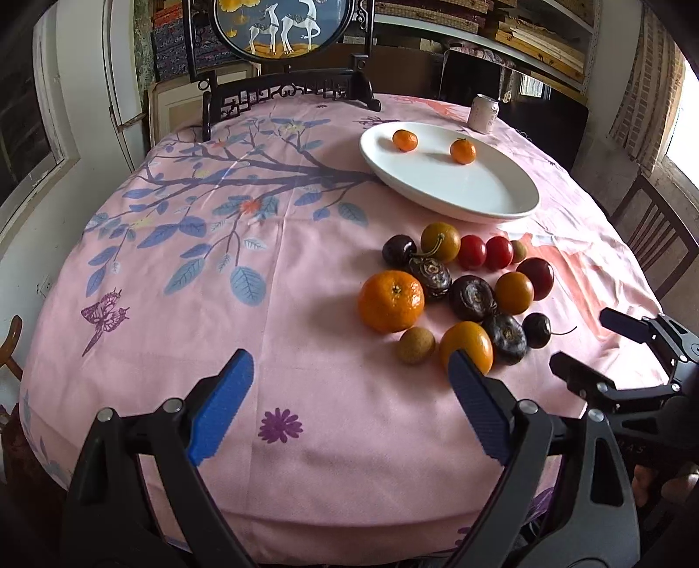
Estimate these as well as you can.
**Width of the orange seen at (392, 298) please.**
about 4.4 cm

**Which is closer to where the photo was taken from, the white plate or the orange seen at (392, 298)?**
the orange

